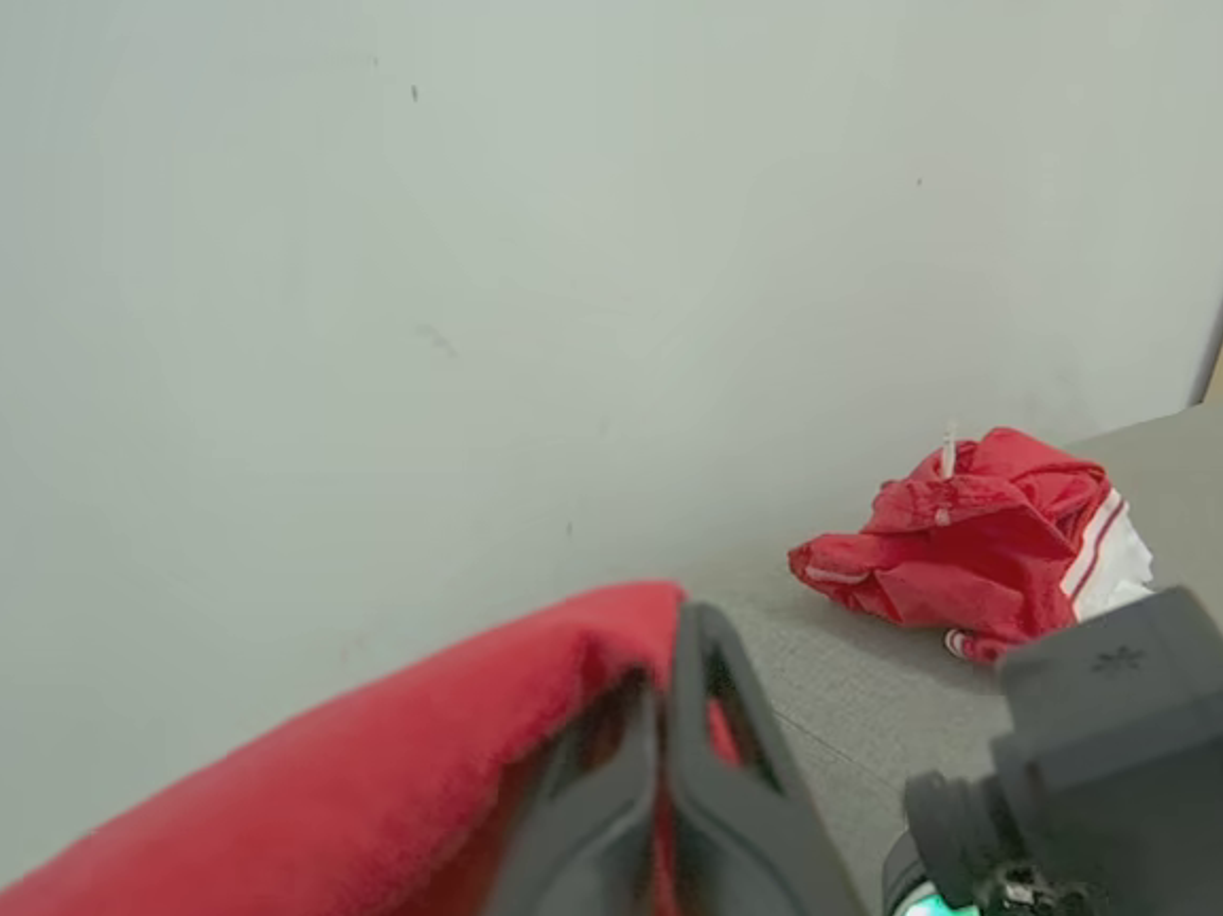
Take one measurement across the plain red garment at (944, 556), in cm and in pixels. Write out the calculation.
Real span ≈ 12.3 cm
Edges: (915, 626), (998, 428)
Apparent span = √((998 − 915)² + (626 − 428)²) = 215 px
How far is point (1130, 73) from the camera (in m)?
1.177
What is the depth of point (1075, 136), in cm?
115.7
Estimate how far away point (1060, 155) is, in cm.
114.8
